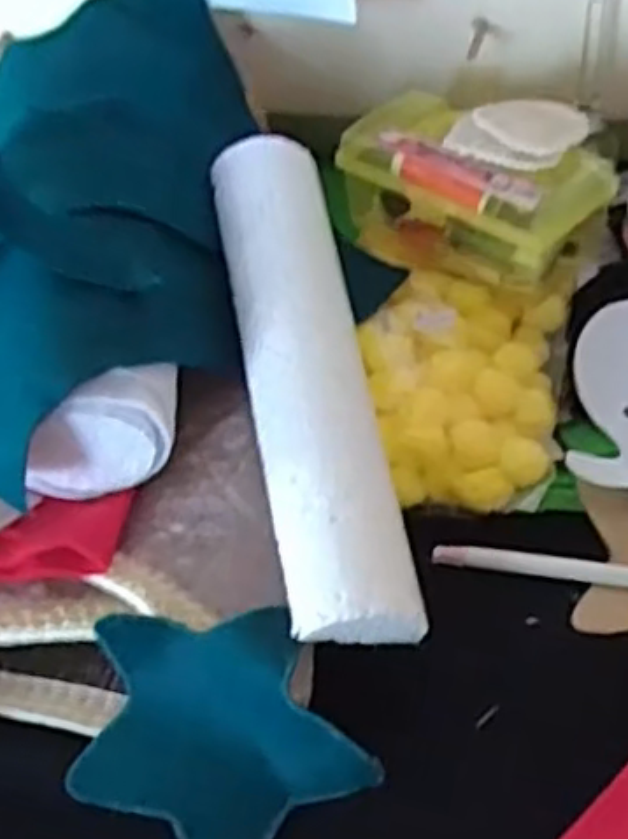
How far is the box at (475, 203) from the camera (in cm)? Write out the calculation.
Endpoints: (342, 134), (599, 217)
Physical span ≈ 13.5 cm
Span in the image = √((599 − 342)² + (217 − 134)²) = 270 px
Focal length ≈ 1030 px
Depth = focal length × physical span ÷ span in the image = 1030 × 13.5 ÷ 270 = 51.5 cm
